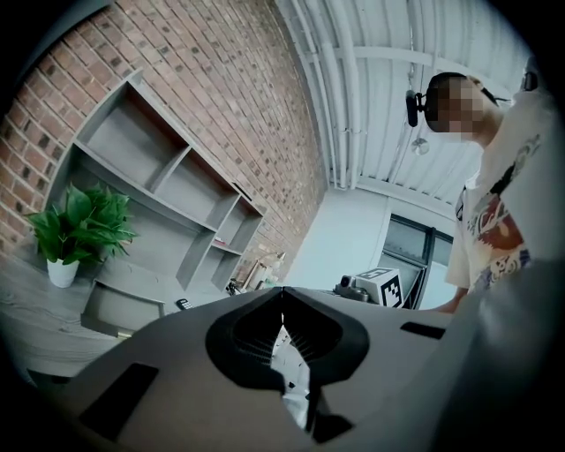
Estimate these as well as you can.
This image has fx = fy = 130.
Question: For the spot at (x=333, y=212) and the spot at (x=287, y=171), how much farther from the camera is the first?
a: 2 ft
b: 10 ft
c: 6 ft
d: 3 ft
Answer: d: 3 ft

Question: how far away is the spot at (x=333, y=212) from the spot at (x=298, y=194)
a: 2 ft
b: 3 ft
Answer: b: 3 ft

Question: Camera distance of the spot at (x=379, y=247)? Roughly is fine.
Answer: 5 ft

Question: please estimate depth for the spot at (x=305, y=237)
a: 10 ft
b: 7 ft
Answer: b: 7 ft

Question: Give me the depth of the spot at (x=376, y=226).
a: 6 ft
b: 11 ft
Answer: a: 6 ft

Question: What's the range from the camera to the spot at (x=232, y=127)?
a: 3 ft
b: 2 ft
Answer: b: 2 ft

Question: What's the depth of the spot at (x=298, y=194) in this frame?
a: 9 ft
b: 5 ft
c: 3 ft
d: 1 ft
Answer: b: 5 ft

